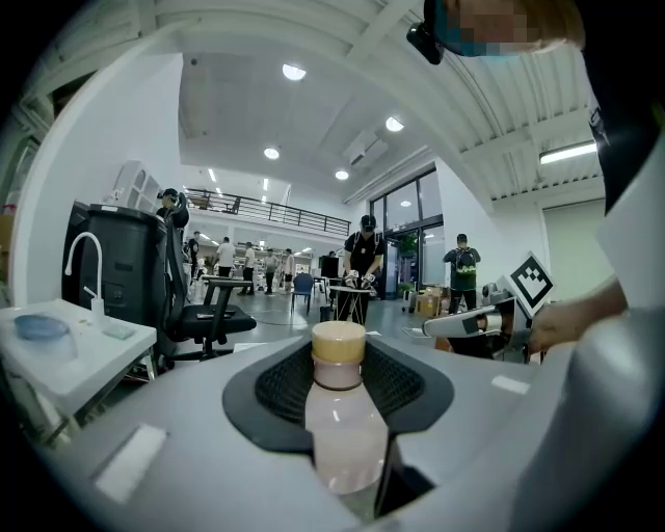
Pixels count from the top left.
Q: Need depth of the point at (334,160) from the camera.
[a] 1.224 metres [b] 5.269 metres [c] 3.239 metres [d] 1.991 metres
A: b
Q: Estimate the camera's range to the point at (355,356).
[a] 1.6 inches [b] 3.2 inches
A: b
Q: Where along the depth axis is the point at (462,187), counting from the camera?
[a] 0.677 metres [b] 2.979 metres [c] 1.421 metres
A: b
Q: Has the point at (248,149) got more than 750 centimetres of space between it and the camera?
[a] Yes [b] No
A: b
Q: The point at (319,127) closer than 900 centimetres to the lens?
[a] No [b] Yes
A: b
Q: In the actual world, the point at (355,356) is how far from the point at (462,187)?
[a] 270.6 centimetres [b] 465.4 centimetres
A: b
